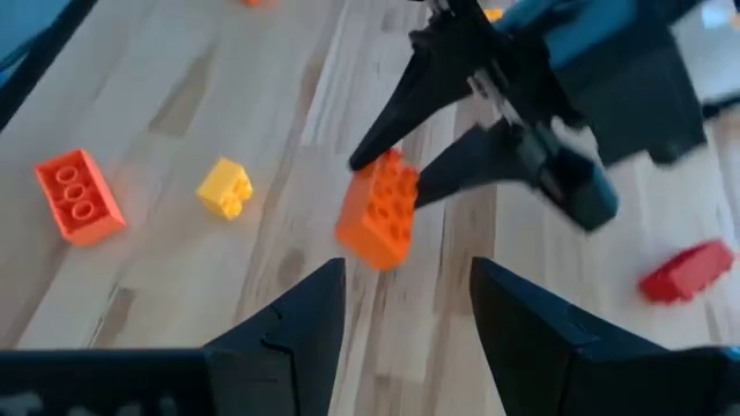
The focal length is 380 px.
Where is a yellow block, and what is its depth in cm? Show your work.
Location: (224, 190)
Edges: (211, 211), (242, 167)
Size in pixels = sqrt((242 - 211)^2 + (211 - 167)^2) = 54 px
Physical size: about 3.8 cm
Distance = focal length * physical size / size in pixels = 380 * 3.8 / 54 = 26.7 cm
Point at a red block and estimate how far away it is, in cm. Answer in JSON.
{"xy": [692, 270], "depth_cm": 28.0}
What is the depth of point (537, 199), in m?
0.326
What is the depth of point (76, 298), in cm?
25.0
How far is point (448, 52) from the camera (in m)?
0.186
